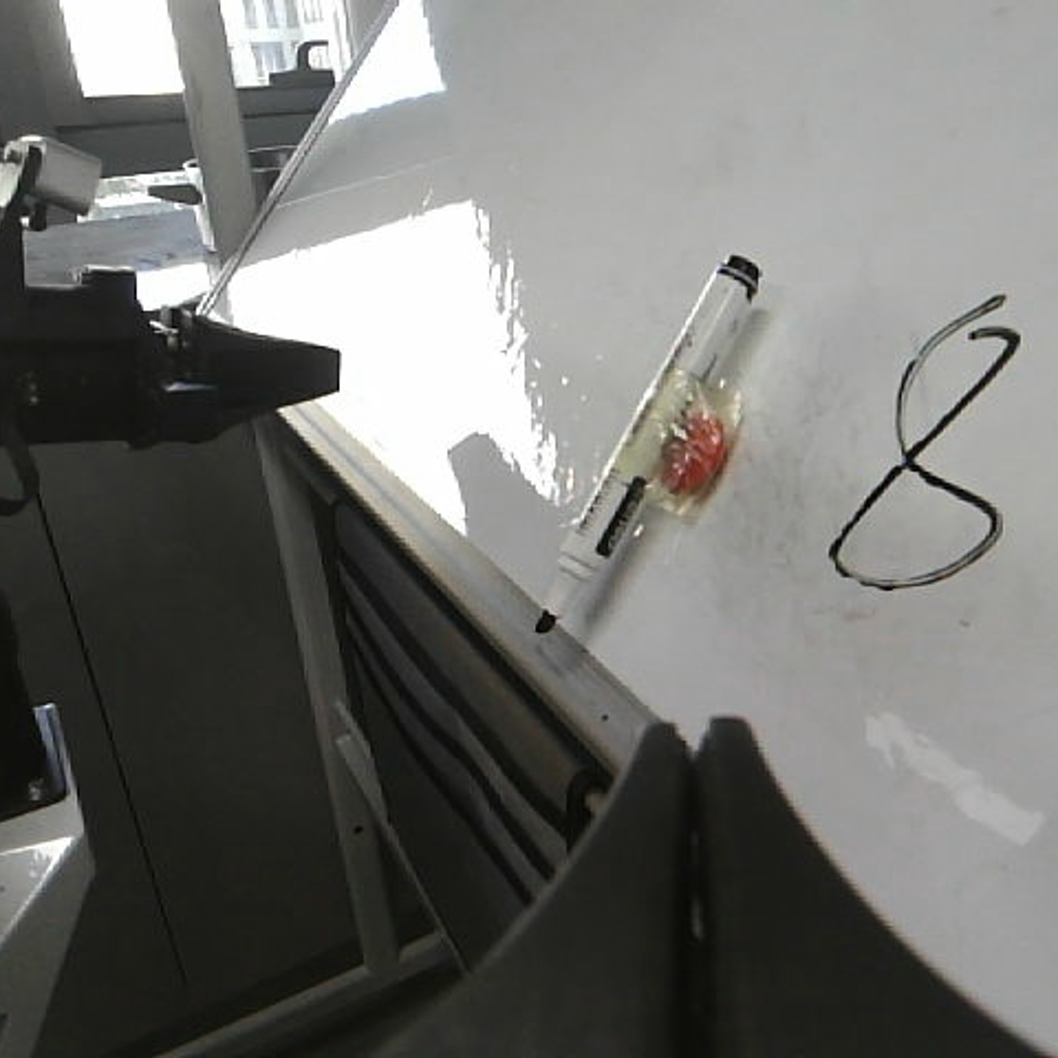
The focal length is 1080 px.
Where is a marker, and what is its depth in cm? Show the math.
Pixel: (668, 450)
Edge pixels: (624, 435), (705, 480)
Apparent span = sqrt((705 - 624)**2 + (480 - 435)**2) = 93 px
Physical span ~ 3.0 cm
Depth = focal length * physical span / apparent span = 1080 * 3.0 / 93 = 34.8 cm
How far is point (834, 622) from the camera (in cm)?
29.5
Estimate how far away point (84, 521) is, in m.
0.939
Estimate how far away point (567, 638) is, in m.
0.376
